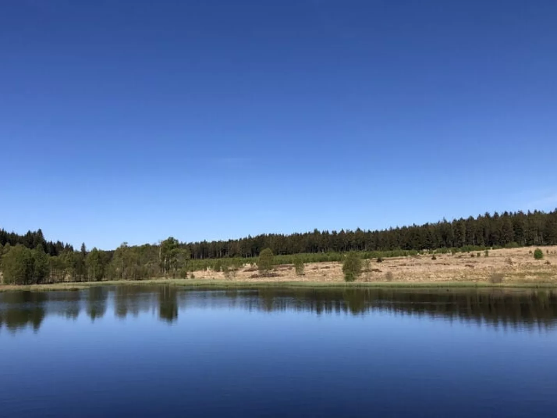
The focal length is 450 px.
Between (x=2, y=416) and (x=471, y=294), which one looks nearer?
(x=2, y=416)

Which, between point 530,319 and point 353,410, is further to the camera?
point 530,319

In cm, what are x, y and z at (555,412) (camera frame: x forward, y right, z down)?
(1713, 1042, 766)

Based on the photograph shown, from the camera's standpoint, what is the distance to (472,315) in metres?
43.1

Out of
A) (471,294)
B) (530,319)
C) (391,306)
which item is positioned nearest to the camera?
(530,319)

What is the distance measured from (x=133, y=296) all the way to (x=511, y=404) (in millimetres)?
64945

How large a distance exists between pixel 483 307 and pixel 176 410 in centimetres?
4120

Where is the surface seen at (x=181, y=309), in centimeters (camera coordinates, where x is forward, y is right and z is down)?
(5424, -1181, 1222)

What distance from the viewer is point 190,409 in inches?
689

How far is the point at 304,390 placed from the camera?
64.9ft

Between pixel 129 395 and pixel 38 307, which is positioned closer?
pixel 129 395

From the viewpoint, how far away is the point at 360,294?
227ft

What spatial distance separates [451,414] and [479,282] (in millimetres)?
66749

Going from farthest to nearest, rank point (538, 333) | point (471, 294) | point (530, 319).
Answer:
point (471, 294) > point (530, 319) > point (538, 333)

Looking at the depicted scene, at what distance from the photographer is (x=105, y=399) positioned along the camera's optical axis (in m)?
19.0

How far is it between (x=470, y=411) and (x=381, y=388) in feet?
13.4

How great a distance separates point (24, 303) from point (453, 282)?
68.0 metres

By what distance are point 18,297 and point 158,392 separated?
64.5 m

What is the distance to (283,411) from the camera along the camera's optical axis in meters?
17.1

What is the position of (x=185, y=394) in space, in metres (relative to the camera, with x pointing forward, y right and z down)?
(19.33, -4.04, 8.01)

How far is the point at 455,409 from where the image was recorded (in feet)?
56.9

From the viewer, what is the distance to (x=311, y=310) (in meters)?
50.7

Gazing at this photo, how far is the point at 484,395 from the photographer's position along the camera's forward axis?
19271 mm
